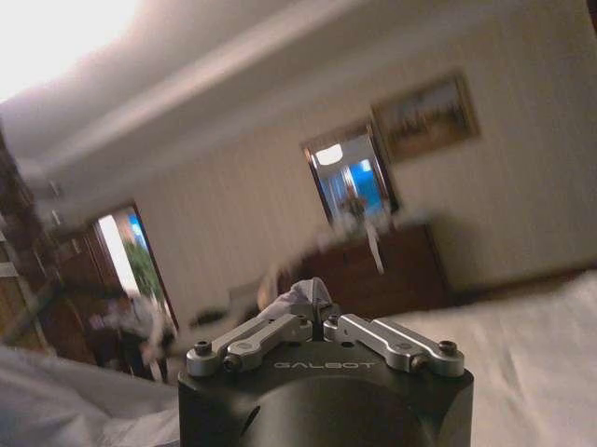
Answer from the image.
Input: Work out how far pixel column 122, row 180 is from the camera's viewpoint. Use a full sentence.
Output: The camera sees pixel column 122, row 180 at a depth of 187.8 in.
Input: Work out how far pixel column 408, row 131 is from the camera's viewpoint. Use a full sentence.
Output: The camera sees pixel column 408, row 131 at a depth of 135.5 in.
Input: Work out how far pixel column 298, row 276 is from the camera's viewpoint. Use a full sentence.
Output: The camera sees pixel column 298, row 276 at a depth of 134.6 in.
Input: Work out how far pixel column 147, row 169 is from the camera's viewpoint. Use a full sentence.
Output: The camera sees pixel column 147, row 169 at a depth of 181.1 in.
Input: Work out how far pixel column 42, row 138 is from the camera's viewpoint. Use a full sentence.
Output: The camera sees pixel column 42, row 138 at a depth of 130.8 in.
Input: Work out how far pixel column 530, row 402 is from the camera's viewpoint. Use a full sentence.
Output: The camera sees pixel column 530, row 402 at a depth of 36.9 in.
